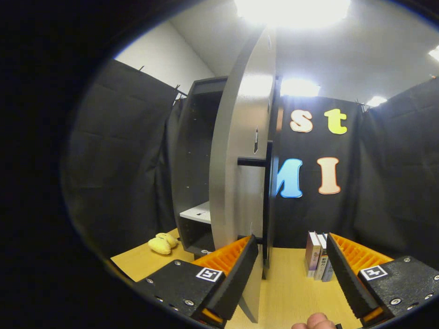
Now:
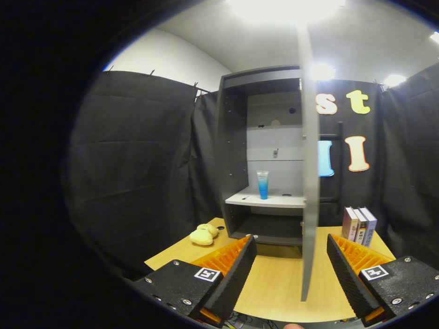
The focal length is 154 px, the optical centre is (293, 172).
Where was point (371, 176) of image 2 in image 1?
[342, 199]
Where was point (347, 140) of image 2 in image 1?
[319, 161]
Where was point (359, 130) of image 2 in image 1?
[333, 151]
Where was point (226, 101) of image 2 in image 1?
[193, 108]
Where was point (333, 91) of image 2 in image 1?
[311, 109]
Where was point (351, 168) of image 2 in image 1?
[321, 190]
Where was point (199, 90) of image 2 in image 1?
[179, 93]
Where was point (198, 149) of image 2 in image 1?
[167, 155]
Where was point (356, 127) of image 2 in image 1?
[331, 147]
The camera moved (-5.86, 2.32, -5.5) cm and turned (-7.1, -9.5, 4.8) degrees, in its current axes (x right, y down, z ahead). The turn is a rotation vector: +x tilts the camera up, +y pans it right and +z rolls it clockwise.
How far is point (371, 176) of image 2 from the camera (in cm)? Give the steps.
Same point in image 1: (342, 199)
Lens distortion: too large to triangulate
Estimated depth: about 109.7 cm
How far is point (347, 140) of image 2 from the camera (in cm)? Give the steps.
Same point in image 1: (319, 161)
Lens distortion: too large to triangulate
Estimated depth: about 110.1 cm
